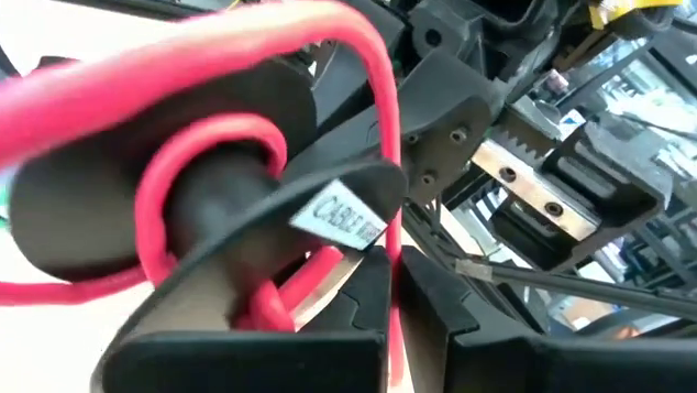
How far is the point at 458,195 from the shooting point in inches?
36.98

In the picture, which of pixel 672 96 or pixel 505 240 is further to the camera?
pixel 672 96

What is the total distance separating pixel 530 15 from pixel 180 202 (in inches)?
4.88

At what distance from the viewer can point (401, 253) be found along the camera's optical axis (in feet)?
0.313

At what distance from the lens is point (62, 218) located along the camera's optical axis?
6.1 cm

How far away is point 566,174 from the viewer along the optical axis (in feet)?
0.417

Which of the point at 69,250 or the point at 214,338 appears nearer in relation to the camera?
the point at 214,338

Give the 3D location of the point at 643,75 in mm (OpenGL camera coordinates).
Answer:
(2169, 889, -2577)

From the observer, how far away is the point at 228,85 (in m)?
0.066

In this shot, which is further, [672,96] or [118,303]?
[672,96]

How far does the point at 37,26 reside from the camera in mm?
338

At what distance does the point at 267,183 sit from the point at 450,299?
0.043 meters

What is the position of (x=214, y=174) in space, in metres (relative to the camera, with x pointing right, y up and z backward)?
(-0.026, 0.004, -0.069)

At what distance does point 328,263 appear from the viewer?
70mm

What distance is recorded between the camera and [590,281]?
444 mm

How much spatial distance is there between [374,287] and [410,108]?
64mm

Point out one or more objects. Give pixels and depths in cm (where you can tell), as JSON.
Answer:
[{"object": "white tag", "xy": [347, 219], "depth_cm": 6.9}, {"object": "red cord", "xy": [216, 129]}]

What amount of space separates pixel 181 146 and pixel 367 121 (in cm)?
6.0
